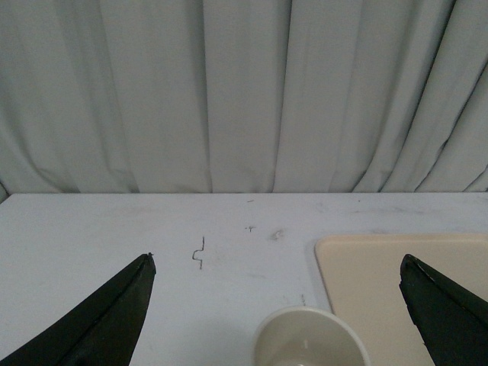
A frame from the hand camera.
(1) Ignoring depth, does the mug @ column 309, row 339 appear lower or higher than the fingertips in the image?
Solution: lower
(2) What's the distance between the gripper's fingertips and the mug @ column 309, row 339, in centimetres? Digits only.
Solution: 24.7
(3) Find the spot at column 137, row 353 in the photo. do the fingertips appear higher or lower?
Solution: higher
